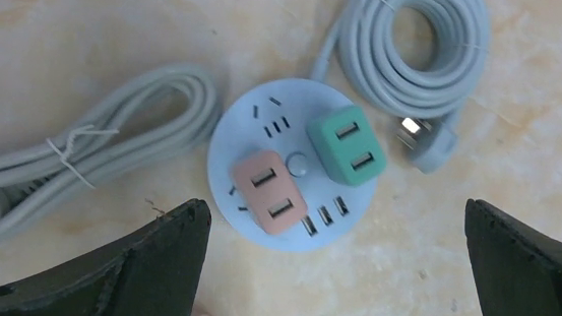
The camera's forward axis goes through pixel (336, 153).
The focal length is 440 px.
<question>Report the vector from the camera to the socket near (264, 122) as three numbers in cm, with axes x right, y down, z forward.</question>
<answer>[-4.3, -1.9, 26.7]</answer>
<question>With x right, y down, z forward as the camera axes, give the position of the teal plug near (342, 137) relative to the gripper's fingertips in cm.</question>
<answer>[0.4, -2.7, 8.1]</answer>
